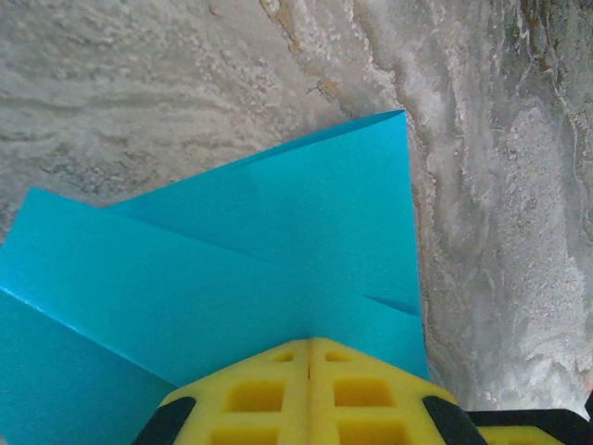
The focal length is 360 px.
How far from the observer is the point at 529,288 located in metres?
0.165

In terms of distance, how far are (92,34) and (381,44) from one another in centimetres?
6.1

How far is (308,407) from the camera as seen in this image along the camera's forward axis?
5.9cm

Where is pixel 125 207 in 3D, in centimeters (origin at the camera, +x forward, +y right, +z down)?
(6.1, -2.9, -0.3)

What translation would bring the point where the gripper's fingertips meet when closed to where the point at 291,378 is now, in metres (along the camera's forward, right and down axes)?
(-0.024, -0.003, -0.005)

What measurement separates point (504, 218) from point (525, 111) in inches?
1.54

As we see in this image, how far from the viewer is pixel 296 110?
77 millimetres

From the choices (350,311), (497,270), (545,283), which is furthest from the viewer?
(545,283)

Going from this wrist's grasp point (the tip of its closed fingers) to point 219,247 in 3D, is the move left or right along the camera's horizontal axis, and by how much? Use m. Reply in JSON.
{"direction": "left", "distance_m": 0.017}

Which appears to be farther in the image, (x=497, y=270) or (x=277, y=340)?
(x=497, y=270)

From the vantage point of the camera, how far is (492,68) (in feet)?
0.368

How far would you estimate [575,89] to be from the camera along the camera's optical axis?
147 millimetres

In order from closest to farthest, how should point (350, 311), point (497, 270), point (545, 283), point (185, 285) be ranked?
point (185, 285)
point (350, 311)
point (497, 270)
point (545, 283)

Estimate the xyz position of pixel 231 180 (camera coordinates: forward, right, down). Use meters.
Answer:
(0.068, -0.013, -0.008)

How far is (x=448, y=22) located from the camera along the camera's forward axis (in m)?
0.097

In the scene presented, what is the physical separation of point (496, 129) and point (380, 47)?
5.9 cm

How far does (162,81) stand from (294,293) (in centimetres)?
5.0

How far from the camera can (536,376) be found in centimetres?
19.5

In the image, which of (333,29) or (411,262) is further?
(411,262)

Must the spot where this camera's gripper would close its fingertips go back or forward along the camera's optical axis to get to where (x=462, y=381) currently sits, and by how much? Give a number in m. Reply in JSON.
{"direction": "forward", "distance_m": 0.055}

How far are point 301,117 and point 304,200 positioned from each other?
0.018m

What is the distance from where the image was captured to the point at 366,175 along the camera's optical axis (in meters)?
0.086

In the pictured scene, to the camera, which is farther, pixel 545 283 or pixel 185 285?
pixel 545 283

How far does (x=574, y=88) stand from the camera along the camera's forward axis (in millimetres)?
147

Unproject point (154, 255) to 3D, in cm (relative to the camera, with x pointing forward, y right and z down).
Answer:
(6.1, -2.5, 0.5)

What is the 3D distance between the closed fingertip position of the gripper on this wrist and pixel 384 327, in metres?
0.024
